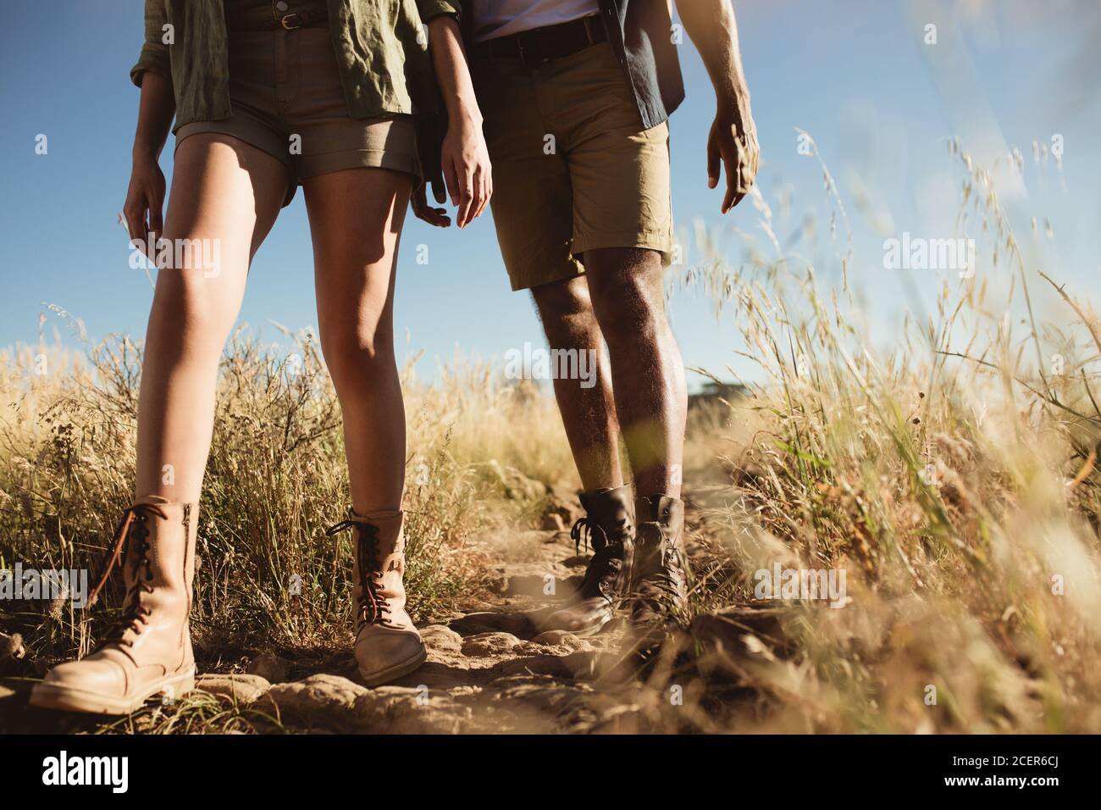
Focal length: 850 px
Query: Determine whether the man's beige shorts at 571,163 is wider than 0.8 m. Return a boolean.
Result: false
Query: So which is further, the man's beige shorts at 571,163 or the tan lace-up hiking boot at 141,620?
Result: the man's beige shorts
